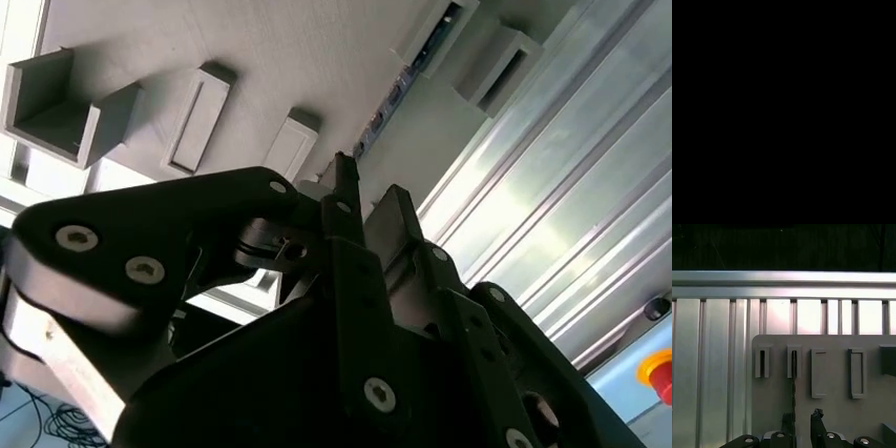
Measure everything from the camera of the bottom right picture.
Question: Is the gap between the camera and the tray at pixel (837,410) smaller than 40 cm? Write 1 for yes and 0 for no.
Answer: 1

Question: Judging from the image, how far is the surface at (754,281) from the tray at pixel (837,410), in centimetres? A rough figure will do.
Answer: 19 cm

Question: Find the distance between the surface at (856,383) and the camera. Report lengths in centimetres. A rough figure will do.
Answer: 22 cm

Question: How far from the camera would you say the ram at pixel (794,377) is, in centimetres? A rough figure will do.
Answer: 21 cm

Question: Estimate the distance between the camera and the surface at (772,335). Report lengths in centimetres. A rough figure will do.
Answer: 23 cm

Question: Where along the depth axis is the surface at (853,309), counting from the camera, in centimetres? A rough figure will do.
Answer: 24 cm

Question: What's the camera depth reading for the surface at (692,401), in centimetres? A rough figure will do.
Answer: 23 cm

